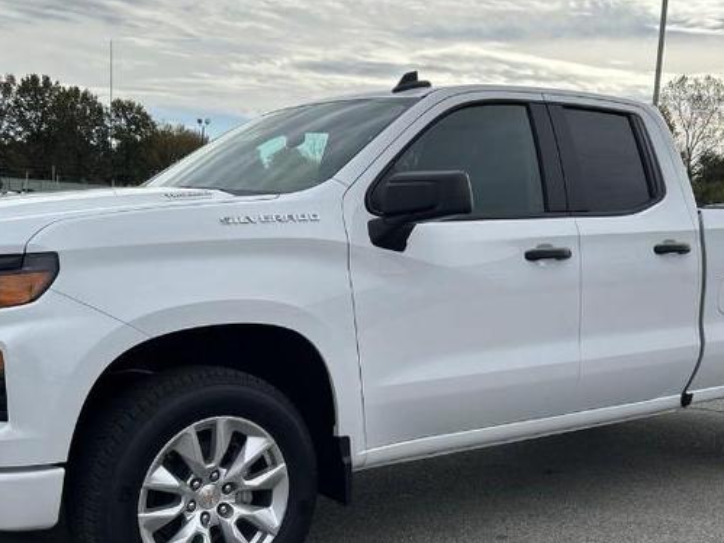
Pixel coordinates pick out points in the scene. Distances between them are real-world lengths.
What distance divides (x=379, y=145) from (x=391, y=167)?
98 mm

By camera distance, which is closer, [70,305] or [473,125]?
[70,305]

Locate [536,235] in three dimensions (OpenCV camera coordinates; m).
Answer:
(0.73, -0.15, 4.32)

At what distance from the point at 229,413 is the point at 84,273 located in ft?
2.19

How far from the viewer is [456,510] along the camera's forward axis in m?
4.86

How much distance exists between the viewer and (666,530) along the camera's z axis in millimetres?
4560

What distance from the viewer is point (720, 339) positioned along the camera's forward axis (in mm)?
5078

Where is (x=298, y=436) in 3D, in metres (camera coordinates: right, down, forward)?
(-0.22, 0.58, 3.60)

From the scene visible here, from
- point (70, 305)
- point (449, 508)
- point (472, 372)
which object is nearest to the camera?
point (70, 305)

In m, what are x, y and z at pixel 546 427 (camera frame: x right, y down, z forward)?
(0.81, 0.68, 4.46)

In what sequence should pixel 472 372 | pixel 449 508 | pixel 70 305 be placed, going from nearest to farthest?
pixel 70 305
pixel 472 372
pixel 449 508

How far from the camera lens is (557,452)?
604 centimetres

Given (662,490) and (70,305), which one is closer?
(70,305)

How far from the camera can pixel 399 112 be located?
4.21 metres

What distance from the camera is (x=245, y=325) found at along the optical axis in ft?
11.8

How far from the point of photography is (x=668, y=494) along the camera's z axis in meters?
5.17

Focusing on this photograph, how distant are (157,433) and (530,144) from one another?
2.18 meters

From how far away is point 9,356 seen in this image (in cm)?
308

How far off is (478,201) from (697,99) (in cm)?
4464

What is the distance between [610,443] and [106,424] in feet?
12.7

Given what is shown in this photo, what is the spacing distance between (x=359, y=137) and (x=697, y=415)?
4.19 meters

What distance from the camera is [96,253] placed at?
3.24 m
